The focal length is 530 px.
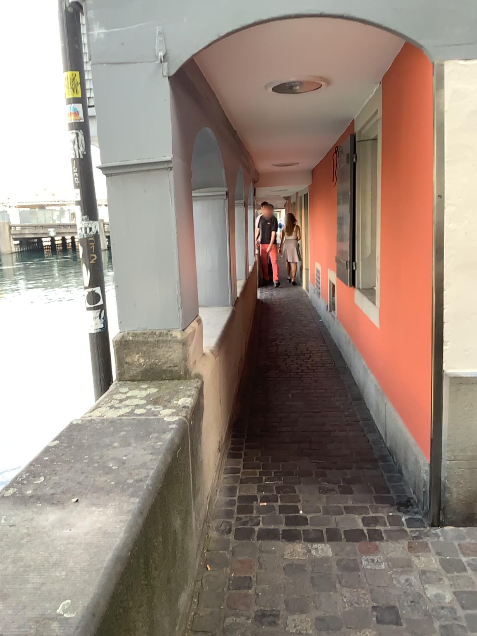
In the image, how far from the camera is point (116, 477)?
1514 millimetres

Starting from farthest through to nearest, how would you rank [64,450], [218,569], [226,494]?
[226,494]
[218,569]
[64,450]

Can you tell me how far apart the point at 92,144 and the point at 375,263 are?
223 cm

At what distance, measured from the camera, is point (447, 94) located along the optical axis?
2131 millimetres

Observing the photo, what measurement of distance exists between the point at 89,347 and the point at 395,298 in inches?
65.1

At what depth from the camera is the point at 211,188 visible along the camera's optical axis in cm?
409

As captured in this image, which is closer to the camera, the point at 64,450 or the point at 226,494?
the point at 64,450

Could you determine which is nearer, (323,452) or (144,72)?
(144,72)

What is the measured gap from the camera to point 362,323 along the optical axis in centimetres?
421

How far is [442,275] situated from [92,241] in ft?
5.14

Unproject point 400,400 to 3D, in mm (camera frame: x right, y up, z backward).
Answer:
(876, -458, -2898)

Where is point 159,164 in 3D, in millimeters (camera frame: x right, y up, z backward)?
(-346, 655, -2287)

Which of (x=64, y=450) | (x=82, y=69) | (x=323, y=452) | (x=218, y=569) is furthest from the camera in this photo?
(x=323, y=452)

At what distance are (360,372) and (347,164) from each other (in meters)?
1.78

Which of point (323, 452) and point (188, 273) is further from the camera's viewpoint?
point (323, 452)

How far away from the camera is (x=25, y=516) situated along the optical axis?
1.32 meters

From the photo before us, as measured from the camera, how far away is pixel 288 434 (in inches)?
136

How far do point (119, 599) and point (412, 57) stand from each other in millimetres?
2404

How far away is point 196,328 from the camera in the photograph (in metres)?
2.71

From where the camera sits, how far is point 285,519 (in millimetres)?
2467

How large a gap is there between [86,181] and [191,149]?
108 cm

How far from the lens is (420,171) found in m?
2.37

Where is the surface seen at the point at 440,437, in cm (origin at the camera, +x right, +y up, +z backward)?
(88, -53, -232)
